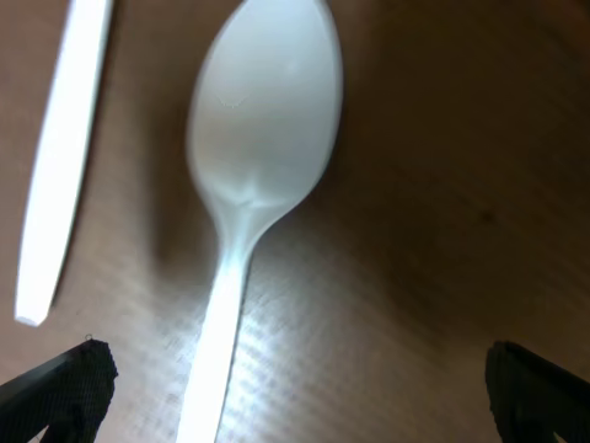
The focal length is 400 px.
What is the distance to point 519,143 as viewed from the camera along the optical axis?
4.32 inches

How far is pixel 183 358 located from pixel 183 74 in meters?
0.09

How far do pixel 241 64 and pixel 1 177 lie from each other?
0.258ft

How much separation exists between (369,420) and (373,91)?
0.10 meters

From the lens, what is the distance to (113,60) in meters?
0.11

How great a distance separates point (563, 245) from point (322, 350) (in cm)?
7.8

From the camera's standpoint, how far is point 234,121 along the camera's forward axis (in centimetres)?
11.0

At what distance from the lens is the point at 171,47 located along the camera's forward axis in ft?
0.35

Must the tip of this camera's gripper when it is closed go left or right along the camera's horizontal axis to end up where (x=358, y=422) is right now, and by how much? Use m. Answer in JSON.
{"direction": "right", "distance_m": 0.022}

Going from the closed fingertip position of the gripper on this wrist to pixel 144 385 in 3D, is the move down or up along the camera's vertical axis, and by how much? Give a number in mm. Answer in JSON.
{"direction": "down", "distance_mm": 20}

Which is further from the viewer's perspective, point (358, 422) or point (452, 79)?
point (358, 422)

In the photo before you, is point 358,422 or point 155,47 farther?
point 358,422

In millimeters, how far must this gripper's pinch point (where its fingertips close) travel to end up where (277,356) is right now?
34

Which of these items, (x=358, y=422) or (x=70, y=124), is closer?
(x=70, y=124)

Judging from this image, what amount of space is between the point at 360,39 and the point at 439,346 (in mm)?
94

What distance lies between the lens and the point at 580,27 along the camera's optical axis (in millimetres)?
103

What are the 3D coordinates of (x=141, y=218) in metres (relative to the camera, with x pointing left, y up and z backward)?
(0.045, 0.001, -0.118)

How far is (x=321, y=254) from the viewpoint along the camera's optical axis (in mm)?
119

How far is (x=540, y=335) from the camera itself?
4.85 inches

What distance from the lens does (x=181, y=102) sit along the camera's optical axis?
0.11 m

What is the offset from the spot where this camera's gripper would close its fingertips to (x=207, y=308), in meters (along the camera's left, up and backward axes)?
(0.026, 0.007, -0.029)

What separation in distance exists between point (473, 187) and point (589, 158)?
3.2 cm

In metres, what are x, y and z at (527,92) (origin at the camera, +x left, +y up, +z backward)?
(-0.063, 0.035, -0.107)

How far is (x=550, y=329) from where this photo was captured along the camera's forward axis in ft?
0.40

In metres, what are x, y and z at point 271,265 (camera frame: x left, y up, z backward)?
(0.007, -0.013, -0.121)
